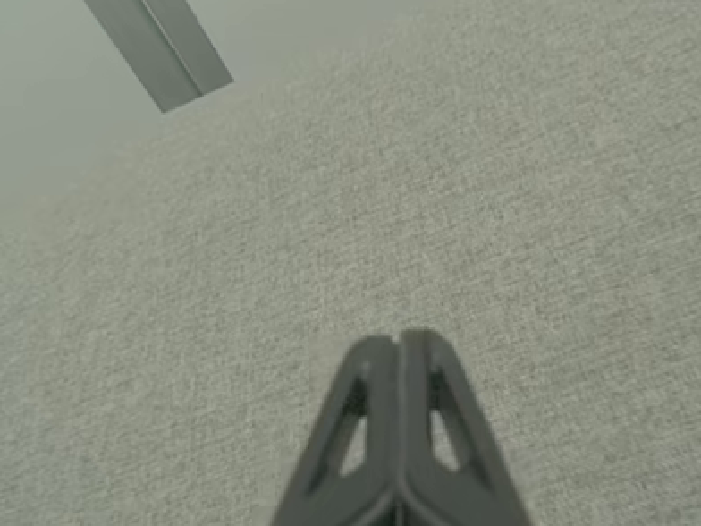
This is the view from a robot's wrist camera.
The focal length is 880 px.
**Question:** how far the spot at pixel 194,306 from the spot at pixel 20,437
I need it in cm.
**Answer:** 6.8 centimeters.

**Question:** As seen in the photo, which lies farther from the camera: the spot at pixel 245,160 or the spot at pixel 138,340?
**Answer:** The spot at pixel 245,160.

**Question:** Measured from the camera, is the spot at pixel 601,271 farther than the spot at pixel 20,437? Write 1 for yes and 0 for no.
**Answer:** 0

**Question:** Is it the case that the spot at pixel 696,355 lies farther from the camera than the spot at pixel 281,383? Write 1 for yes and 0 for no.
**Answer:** 0

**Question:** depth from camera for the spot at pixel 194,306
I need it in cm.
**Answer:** 28.6 centimeters.

